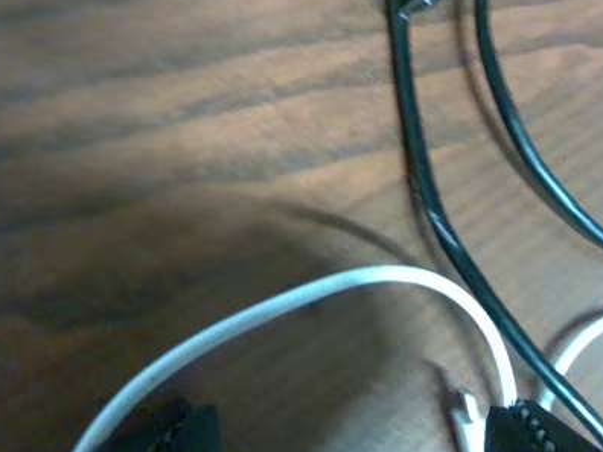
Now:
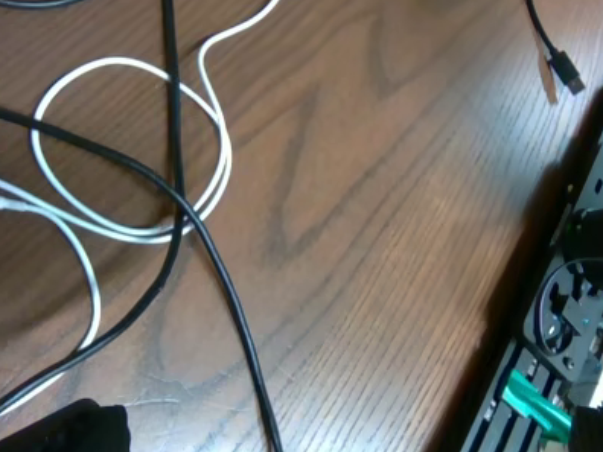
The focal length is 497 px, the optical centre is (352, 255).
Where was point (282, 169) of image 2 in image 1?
out of view
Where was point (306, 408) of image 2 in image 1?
out of view
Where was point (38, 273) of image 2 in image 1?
out of view
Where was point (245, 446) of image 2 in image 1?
out of view
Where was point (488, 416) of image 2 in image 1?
out of view
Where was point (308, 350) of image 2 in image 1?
out of view
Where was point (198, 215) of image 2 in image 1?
out of view
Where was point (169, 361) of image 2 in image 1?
out of view
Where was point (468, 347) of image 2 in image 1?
out of view
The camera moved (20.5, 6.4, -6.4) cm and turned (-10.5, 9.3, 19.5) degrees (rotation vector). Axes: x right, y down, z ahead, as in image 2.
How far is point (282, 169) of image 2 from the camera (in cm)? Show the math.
In image 1: out of view, so can't triangulate
Depth ~ 29.0 cm
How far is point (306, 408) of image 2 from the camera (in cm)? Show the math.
In image 1: out of view, so can't triangulate
Depth ~ 27.7 cm
